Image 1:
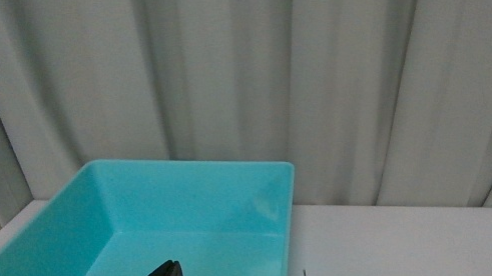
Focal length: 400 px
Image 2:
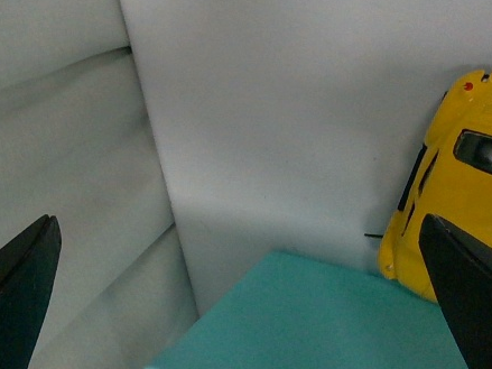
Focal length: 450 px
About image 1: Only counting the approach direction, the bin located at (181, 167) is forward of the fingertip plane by 33.3 cm.
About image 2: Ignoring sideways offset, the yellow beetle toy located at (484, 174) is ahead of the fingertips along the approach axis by 4.6 cm.
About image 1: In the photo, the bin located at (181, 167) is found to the left of the gripper.
